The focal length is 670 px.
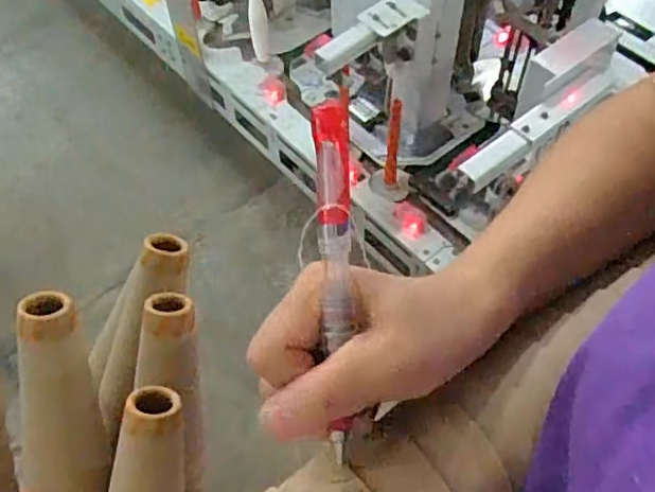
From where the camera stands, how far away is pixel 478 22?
48.41 inches

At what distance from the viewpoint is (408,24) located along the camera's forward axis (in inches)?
43.04

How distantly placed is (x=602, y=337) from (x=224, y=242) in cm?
141.9

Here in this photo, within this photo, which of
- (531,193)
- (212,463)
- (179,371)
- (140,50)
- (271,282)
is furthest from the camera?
(140,50)

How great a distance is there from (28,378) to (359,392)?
1.172 feet

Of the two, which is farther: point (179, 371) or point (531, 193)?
point (179, 371)

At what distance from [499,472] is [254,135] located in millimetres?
1269

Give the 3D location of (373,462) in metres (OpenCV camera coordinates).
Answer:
(0.019, 0.090, 0.277)

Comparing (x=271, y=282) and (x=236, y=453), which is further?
(x=271, y=282)

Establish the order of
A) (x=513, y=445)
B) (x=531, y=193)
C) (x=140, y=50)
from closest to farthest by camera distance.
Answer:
(x=513, y=445) → (x=531, y=193) → (x=140, y=50)

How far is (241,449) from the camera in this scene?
1335 mm

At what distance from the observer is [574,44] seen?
104.1 centimetres

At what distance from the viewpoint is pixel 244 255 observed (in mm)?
1624

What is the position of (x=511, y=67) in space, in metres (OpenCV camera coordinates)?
(0.370, -0.360, 1.341)

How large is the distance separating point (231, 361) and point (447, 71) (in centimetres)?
74.2

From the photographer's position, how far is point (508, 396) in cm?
30.1

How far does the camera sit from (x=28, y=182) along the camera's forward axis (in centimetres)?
202.5

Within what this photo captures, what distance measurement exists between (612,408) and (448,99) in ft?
3.610

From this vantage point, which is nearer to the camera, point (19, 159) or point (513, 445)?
point (513, 445)

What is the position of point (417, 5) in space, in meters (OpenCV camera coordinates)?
(0.144, -0.387, 1.074)

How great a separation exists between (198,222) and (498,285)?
1401mm

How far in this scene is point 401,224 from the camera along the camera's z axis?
118.0cm

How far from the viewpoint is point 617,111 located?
0.371 m
